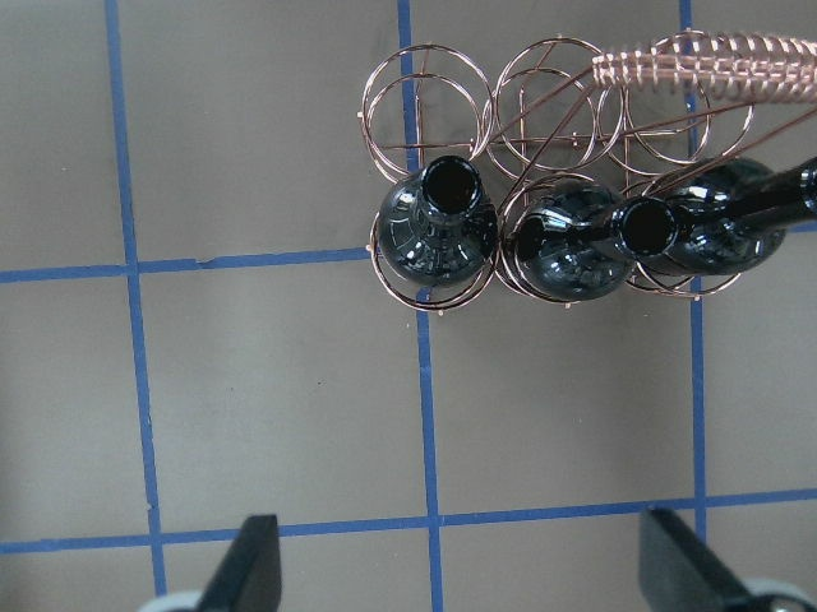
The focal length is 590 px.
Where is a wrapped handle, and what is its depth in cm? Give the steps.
Location: (715, 59)
Edge pixels: (703, 93), (706, 33)
Size in the image = √((706 - 703)² + (93 - 33)²) = 60 px
Real size ≈ 1.7 cm
Depth = focal length × real size / size in the image = 590 × 1.7 / 60 = 16.7 cm
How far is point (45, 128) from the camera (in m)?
0.491
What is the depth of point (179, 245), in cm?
50.1
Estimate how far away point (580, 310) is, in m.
0.512
